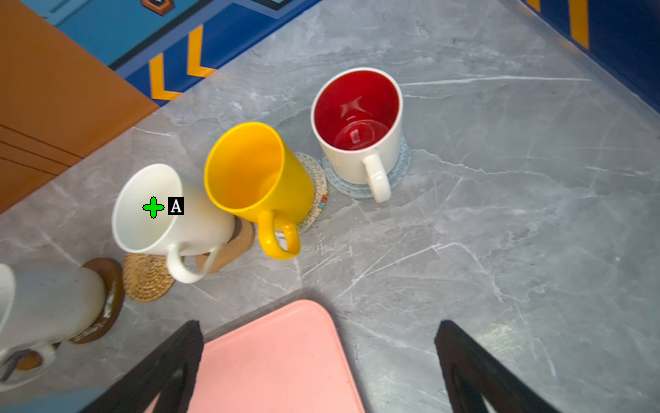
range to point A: 25.6 cm
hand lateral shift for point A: left 18.3 cm
